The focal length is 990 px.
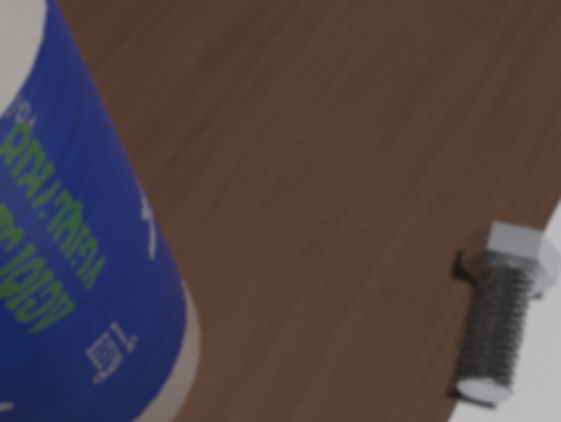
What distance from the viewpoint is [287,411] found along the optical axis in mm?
213

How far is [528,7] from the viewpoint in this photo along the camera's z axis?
0.855ft

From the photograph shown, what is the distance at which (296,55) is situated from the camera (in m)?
0.261

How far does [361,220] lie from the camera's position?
234mm

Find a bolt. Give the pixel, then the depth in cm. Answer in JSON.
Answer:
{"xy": [503, 303], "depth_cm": 20.3}

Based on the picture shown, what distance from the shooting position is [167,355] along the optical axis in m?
0.199

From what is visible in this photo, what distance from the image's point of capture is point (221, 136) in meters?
0.251

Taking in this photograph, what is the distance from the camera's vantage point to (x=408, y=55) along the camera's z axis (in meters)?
0.257

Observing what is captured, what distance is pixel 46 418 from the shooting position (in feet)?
0.589
